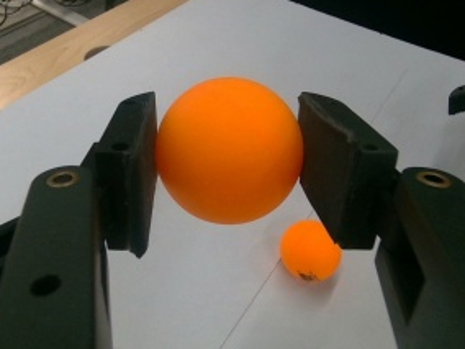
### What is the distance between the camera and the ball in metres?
0.224

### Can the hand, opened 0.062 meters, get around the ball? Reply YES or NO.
YES

